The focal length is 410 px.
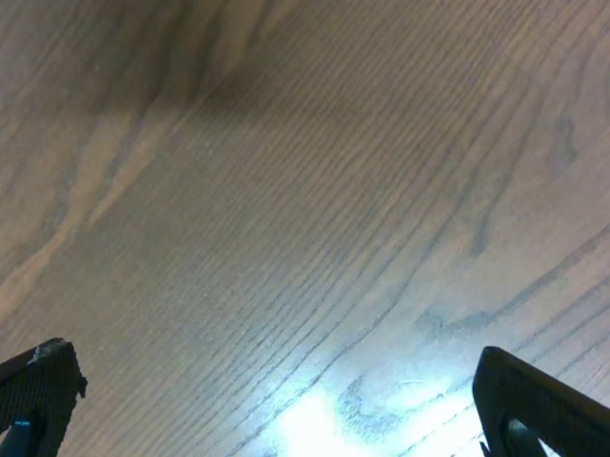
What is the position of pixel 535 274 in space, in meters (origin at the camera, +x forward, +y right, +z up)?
(0.255, 0.136, -0.027)

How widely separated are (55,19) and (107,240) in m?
0.13

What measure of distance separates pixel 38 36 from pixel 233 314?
0.663ft

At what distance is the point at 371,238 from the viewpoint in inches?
9.77

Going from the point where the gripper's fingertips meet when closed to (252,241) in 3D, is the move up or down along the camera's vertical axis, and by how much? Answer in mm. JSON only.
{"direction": "up", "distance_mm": 27}

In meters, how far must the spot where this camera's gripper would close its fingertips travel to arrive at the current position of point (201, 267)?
0.16

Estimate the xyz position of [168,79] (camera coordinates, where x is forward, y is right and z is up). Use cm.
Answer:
(23.5, -8.0, 8.8)

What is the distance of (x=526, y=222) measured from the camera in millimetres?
252

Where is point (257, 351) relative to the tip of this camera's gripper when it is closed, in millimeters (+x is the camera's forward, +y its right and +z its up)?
(154, -21, -40)

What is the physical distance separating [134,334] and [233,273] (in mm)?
72

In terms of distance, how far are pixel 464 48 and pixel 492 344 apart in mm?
175

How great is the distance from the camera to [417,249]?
25.0 cm

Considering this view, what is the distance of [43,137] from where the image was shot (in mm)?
233

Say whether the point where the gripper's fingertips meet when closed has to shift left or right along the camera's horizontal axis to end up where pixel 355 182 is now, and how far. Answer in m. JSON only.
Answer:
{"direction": "right", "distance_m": 0.037}

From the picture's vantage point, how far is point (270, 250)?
0.24 m

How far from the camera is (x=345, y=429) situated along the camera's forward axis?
0.837 feet

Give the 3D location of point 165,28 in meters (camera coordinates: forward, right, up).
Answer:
(0.233, -0.081, 0.117)

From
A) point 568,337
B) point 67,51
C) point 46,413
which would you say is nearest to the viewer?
point 46,413

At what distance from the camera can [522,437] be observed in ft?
0.28

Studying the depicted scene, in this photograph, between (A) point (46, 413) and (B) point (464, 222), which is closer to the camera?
(A) point (46, 413)

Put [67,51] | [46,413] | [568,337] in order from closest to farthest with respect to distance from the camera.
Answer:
1. [46,413]
2. [67,51]
3. [568,337]

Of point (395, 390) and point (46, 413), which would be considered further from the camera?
point (395, 390)

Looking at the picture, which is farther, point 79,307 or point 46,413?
point 79,307

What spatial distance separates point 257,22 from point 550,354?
0.26 meters

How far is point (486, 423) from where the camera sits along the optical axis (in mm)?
94

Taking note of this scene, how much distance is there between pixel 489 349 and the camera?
3.74 inches

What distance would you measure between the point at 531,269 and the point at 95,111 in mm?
275
